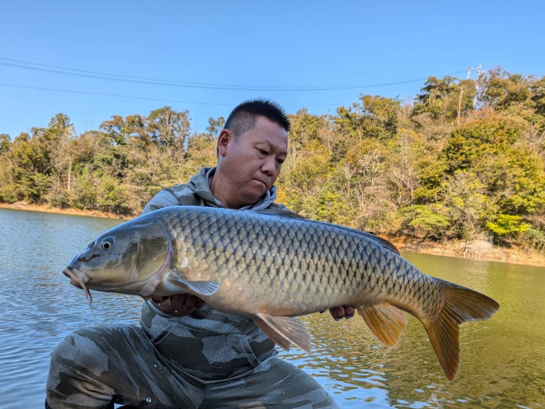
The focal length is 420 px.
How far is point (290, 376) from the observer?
2490mm

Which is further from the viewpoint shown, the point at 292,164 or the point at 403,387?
the point at 292,164

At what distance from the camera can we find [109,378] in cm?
217

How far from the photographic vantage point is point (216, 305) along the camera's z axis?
1.84 m

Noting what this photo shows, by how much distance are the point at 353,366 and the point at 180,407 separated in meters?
2.55

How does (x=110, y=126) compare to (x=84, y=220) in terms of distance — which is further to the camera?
(x=110, y=126)

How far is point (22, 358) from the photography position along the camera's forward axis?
3.74 m

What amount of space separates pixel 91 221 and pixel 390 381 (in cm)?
3054

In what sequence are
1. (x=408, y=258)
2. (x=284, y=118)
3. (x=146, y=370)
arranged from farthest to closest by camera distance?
(x=408, y=258)
(x=284, y=118)
(x=146, y=370)

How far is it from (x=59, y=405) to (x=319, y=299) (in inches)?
55.4

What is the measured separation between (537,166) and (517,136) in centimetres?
469

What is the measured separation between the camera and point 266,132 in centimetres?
282

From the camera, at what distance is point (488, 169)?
24151mm

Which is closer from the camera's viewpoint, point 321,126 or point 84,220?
point 84,220

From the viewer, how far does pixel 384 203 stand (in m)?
27.1

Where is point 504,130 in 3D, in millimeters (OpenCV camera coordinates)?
(14553, -4630, 26195)

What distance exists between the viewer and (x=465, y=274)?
1404 cm

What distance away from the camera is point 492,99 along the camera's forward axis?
141 ft

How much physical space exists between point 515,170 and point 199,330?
25169 mm

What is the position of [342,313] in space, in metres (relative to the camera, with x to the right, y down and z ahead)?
(0.36, 0.57, 2.17)

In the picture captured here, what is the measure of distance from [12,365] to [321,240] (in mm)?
3109

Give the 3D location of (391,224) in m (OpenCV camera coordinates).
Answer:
(7.52, 1.26, 26.33)

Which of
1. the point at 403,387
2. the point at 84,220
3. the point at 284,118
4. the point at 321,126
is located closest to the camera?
the point at 284,118
